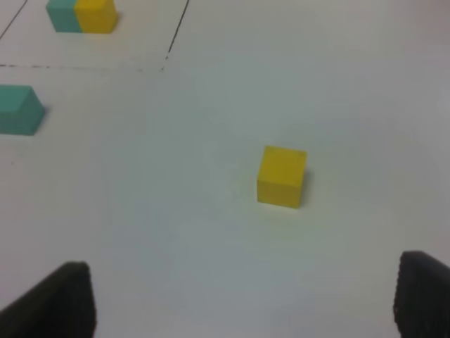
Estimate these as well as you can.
Operator: If I pad the canvas so the yellow block at (95, 14) ends up centred, which side needs the extra padding, left or right?
Robot: left
Operator: If the picture were rotated 90 degrees to the left, would the yellow cube at (282, 170) sit above or below the yellow block at (95, 14)?
Robot: above
Operator: Does the yellow cube at (282, 170) fail to be farther from the camera than the yellow block at (95, 14)?
Robot: yes
Operator: If the teal block at (22, 110) started tipping sideways toward the yellow cube at (282, 170), which side of the teal block at (22, 110), left or right as the camera sees it, would need a brace?
Robot: right
Operator: After turning the picture upside down, would the yellow cube at (282, 170) end up nearer the top edge than the teal block at (22, 110)?
Robot: yes
